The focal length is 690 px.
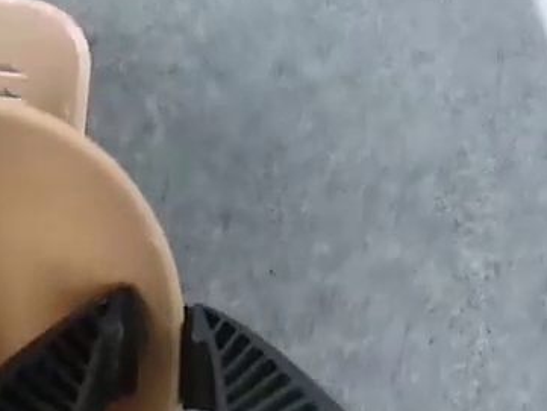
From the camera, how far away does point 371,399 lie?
1.154ft

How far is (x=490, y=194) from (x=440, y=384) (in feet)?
0.371

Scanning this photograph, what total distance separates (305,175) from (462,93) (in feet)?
0.386

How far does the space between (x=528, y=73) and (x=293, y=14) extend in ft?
0.500

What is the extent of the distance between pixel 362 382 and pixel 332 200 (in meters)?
0.094

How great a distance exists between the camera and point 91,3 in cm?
35.2

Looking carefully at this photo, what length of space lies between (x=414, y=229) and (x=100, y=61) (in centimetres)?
19.0

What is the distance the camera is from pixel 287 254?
0.357 metres

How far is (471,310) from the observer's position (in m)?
0.385

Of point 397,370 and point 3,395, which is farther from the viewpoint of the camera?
point 397,370

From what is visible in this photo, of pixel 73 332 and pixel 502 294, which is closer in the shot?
pixel 73 332

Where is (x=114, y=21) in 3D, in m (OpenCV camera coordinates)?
(-0.083, -0.097, 0.355)

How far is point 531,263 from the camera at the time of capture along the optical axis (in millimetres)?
407

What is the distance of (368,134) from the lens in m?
0.394

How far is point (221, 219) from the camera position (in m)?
0.350

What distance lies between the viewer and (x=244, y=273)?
0.346 metres

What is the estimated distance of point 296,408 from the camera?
10.4 centimetres

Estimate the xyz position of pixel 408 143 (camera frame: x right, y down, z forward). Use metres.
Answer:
(0.075, -0.035, 0.401)

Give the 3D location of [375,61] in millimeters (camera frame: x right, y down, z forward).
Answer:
(58, -83, 409)

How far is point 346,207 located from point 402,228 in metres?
0.034

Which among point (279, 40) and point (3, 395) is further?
point (279, 40)
